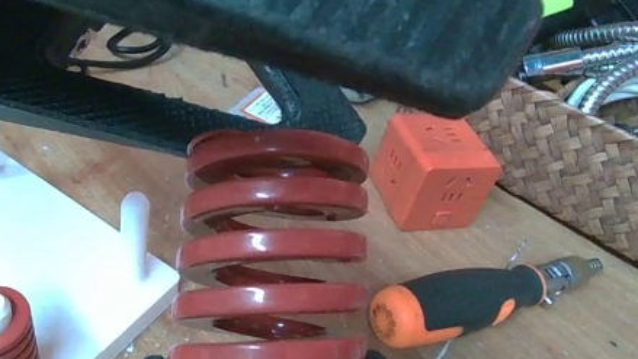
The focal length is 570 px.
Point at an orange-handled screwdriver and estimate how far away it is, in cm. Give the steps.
Position in the image: (470, 297)
Edge pixels: (481, 268), (493, 325)
Size in the image = sqrt((493 - 481)^2 + (325 - 268)^2) = 58 px
Actual size: about 3.3 cm
Depth = focal length * actual size / size in the image = 570 * 3.3 / 58 = 32.4 cm
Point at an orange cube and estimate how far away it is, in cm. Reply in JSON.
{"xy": [441, 170], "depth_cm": 35.8}
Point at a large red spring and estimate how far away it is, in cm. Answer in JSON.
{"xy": [269, 319], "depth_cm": 7.8}
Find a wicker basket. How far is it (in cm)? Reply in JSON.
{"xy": [615, 188], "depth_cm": 38.5}
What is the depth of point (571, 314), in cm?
36.3
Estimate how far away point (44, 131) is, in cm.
40.7
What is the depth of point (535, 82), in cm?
42.1
